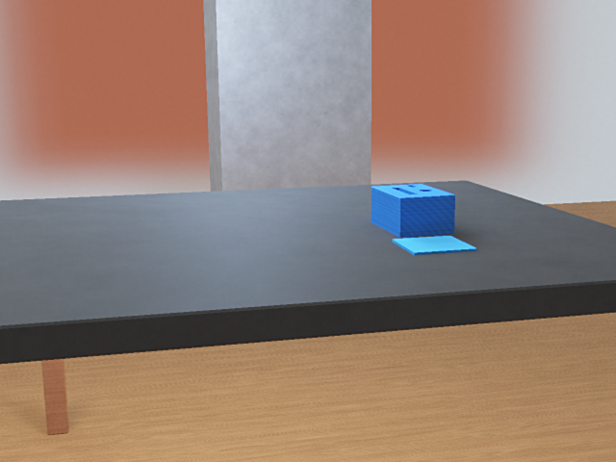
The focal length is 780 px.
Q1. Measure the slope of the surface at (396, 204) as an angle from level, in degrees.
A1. ~90°.

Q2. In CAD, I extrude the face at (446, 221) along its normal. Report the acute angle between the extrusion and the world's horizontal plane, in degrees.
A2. ~0°.

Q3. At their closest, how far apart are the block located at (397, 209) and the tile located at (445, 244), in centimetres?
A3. ~1.9 centimeters.

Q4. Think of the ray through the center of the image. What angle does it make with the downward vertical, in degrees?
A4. ~79°.

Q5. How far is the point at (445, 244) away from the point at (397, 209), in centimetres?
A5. ~8.2 centimeters.

